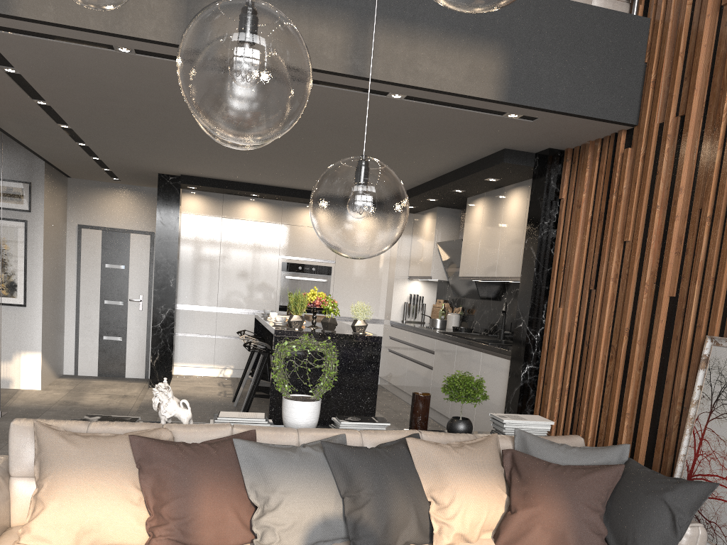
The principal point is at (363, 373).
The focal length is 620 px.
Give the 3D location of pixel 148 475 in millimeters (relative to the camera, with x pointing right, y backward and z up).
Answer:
(-914, -2645, -432)

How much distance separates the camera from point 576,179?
4353 mm

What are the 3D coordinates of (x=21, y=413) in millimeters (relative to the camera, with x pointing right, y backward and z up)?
(-3429, -6233, -399)

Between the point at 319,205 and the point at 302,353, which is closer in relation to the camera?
the point at 319,205

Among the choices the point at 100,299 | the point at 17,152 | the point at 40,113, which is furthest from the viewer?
the point at 100,299

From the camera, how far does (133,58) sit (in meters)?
3.33

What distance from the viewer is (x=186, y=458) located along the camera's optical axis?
8.77ft

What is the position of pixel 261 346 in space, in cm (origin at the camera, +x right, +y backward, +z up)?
(-97, -593, 26)

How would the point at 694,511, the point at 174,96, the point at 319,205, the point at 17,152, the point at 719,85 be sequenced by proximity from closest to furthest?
1. the point at 319,205
2. the point at 694,511
3. the point at 719,85
4. the point at 174,96
5. the point at 17,152

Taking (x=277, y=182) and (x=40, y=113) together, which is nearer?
(x=40, y=113)

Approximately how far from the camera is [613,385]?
12.5 ft

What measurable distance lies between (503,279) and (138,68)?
11.0 ft

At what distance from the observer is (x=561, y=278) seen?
4.45 m

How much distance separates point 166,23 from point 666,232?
2.84 metres

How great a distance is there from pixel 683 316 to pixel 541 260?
1.43m

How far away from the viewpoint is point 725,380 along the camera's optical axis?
2.95 metres

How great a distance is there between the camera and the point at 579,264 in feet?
13.9

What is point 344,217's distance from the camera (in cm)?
139

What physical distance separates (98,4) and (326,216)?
2.08 ft

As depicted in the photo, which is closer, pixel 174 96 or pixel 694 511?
pixel 694 511

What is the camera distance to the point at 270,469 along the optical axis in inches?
108

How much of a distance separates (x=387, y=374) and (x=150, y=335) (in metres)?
3.42

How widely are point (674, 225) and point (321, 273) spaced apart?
531 cm
